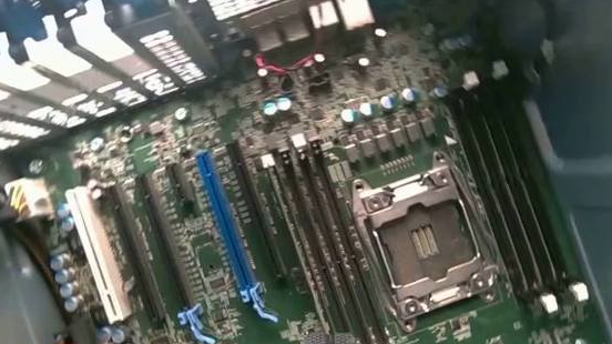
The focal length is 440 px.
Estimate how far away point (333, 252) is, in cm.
27.9
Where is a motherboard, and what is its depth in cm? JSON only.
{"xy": [261, 219], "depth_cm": 27.4}
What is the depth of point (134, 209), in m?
0.28
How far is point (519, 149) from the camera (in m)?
0.28
